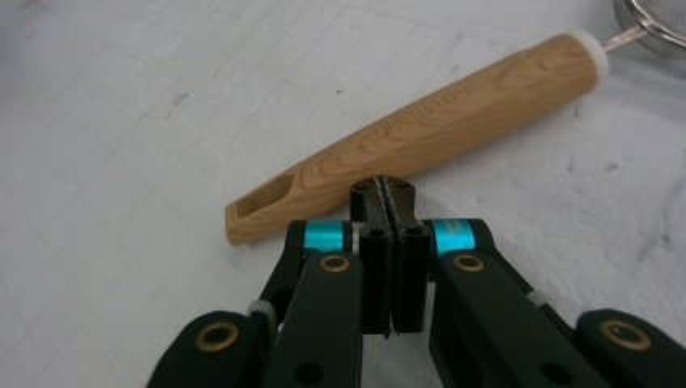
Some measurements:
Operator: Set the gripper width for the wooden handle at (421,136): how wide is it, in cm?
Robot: Approximately 2.0 cm.
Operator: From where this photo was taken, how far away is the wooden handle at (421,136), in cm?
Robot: Approximately 10.5 cm.
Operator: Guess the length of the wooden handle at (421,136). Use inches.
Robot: Approximately 4.9 in.
